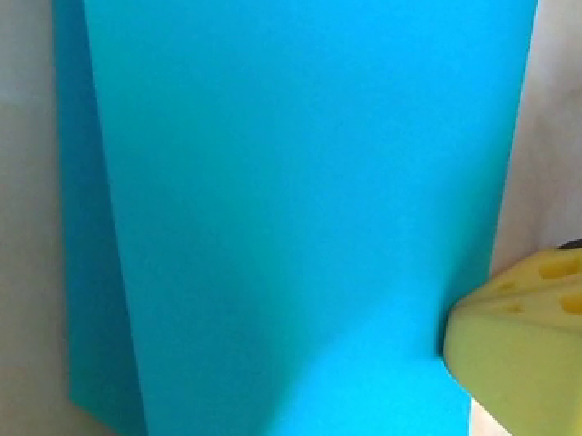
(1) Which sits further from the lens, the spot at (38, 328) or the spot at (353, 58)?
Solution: the spot at (353, 58)
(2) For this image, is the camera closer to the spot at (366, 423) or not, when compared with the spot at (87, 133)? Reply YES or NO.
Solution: NO
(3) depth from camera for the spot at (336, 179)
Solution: ~0.113 meters
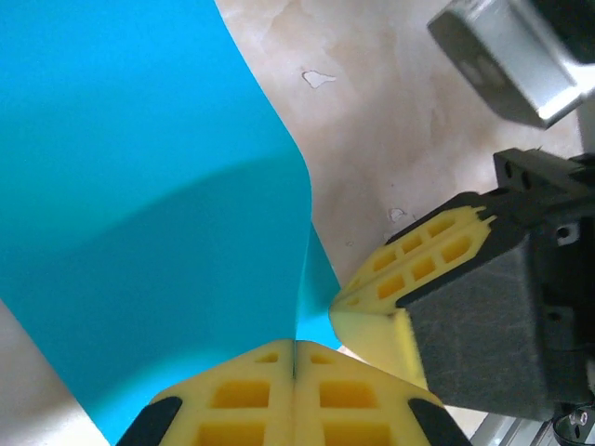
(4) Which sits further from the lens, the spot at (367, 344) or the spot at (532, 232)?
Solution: the spot at (367, 344)
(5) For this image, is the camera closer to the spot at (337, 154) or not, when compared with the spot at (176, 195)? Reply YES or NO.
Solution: NO
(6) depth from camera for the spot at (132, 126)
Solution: ~0.113 meters
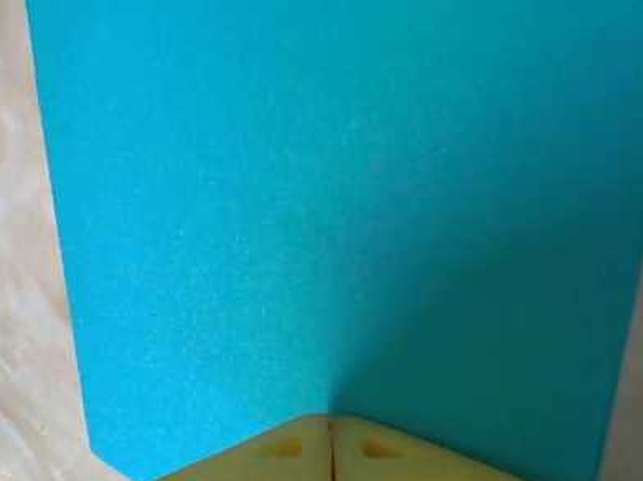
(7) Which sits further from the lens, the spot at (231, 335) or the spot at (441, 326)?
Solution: the spot at (231, 335)
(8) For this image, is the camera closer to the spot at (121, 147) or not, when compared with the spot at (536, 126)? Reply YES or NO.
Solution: NO
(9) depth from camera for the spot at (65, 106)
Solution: ~0.111 meters
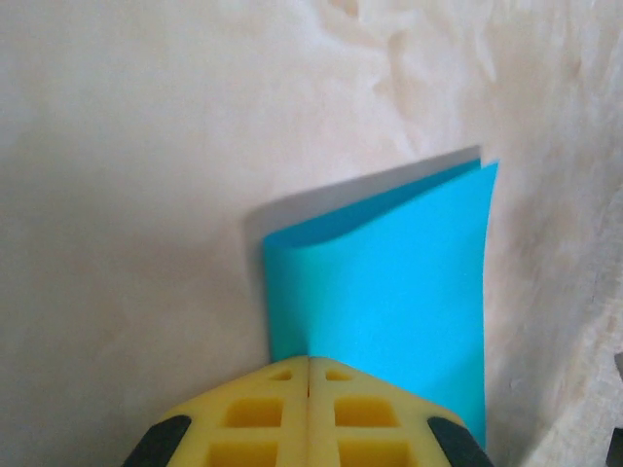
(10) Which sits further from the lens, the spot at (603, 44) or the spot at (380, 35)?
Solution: the spot at (603, 44)
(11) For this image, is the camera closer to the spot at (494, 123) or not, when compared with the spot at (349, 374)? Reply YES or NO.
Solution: NO
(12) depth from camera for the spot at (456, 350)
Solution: ~0.145 meters
